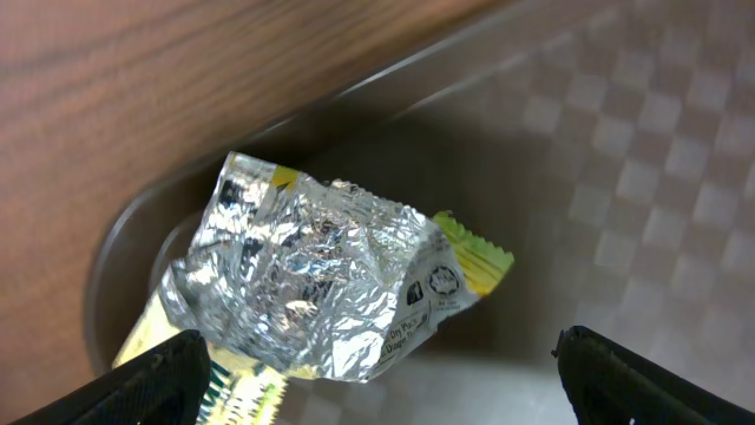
the wrapper at pixel (321,278) L/R of the jaws: left
TCP advance needed to reach the wrapper at pixel (321,278) (inches): 0.6
wrist image vertical delta from the tool axis to the wrapper at pixel (321,278) (inches; count down as positive): -0.4
